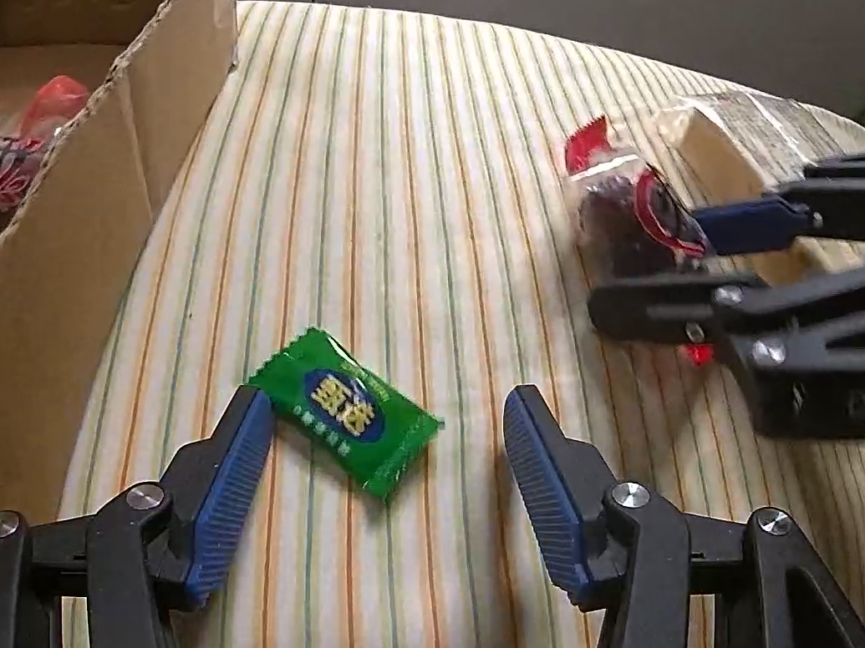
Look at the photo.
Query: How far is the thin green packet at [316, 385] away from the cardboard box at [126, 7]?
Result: 18.2 cm
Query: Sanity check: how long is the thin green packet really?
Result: 4.2 cm
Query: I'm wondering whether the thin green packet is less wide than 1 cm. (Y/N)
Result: N
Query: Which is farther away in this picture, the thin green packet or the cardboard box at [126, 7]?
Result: the cardboard box
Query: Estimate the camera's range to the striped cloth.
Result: 16.7 cm
